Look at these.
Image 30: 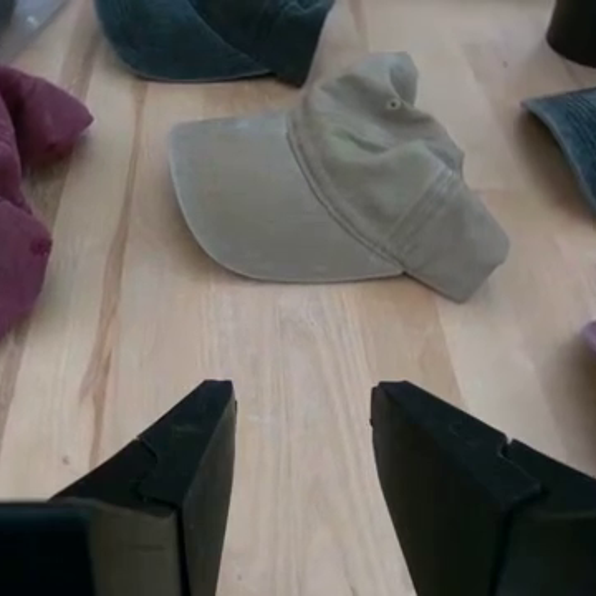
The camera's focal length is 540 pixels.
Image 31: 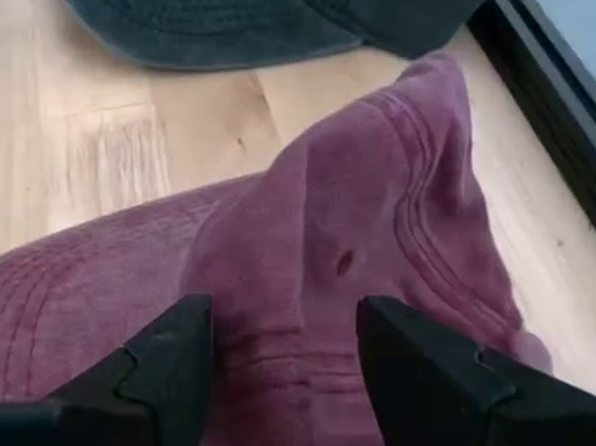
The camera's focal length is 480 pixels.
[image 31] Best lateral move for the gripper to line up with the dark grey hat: left.
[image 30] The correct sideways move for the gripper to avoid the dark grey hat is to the right.
